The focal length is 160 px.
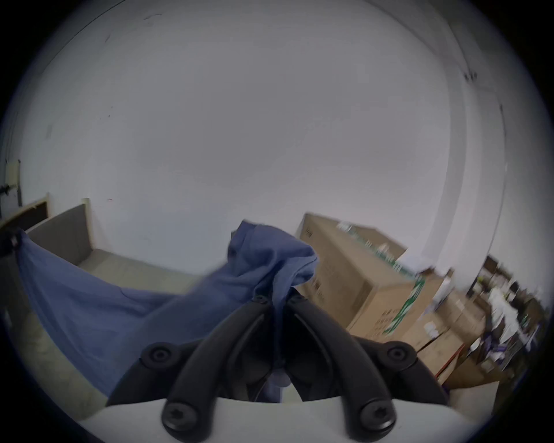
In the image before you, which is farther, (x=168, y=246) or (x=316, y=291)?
(x=168, y=246)

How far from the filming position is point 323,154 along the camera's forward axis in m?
0.811

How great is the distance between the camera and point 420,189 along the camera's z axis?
0.953 metres

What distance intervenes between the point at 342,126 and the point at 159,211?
112.9 centimetres

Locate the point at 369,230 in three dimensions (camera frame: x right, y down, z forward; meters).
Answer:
(0.596, 0.053, 0.948)

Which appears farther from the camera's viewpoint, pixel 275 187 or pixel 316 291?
pixel 275 187

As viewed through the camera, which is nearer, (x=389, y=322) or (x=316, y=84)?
(x=389, y=322)

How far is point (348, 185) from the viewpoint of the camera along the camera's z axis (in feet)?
2.906

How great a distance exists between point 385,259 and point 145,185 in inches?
48.33

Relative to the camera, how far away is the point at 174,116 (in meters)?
0.629

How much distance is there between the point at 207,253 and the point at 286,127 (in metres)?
0.824

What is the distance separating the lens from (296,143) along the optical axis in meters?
0.776

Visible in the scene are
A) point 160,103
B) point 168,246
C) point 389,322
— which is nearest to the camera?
point 389,322

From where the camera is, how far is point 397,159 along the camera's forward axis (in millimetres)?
859

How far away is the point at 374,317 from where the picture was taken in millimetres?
397

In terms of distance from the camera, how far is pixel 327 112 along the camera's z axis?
2.400ft

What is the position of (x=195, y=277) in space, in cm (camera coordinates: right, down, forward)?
(-50.1, 34.0, 88.8)

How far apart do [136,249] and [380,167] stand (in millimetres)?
1675

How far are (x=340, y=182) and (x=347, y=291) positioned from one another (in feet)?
2.075

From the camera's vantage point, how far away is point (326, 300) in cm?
53.9

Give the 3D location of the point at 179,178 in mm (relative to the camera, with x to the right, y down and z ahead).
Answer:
(-513, -228, 743)

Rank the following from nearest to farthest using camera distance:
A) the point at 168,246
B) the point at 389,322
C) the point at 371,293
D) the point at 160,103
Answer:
the point at 371,293, the point at 389,322, the point at 160,103, the point at 168,246

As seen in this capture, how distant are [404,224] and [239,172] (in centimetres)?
123.0
